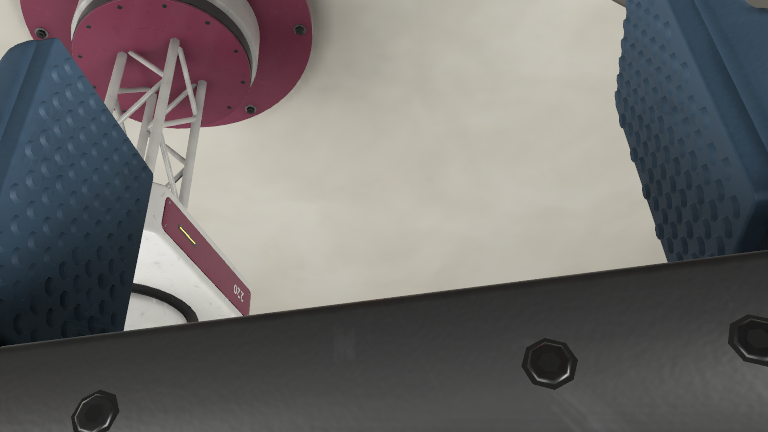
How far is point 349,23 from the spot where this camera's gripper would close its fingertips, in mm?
1394

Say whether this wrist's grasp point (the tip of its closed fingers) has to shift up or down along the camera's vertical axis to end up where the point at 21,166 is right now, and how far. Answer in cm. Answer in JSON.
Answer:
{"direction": "down", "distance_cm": 1.9}

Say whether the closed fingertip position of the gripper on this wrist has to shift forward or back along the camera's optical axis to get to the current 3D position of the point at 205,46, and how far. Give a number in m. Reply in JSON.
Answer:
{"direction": "forward", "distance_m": 1.173}

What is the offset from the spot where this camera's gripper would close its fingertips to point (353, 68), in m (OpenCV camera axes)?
(-0.063, -0.302, 1.441)

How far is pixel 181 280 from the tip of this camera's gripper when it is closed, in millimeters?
864

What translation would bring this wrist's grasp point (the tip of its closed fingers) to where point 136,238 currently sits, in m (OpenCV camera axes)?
(-0.043, 0.031, 0.007)

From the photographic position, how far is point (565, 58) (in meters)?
1.57

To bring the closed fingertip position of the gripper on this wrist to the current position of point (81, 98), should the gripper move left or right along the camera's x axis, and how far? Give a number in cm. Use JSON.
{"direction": "left", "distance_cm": 4.8}

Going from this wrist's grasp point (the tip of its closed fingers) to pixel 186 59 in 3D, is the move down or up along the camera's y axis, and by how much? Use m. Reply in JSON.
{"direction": "up", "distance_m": 0.267}

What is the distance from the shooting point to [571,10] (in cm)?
146.6

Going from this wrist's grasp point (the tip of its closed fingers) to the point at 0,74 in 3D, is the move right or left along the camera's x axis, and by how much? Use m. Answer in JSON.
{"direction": "left", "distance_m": 0.057}

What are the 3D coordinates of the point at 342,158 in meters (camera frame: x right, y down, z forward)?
(-0.107, -0.148, 1.812)

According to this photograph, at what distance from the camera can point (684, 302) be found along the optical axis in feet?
0.21

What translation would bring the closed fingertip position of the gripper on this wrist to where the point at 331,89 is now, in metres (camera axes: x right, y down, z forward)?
(-0.115, -0.264, 1.489)

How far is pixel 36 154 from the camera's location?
0.351 feet

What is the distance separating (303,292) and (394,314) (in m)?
2.31

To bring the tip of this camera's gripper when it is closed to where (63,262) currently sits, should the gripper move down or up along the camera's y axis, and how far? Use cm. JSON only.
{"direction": "down", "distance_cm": 3.4}

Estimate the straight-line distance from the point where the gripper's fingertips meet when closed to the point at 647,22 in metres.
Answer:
0.05

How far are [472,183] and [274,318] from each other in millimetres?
1865

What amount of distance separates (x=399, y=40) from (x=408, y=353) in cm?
149.7
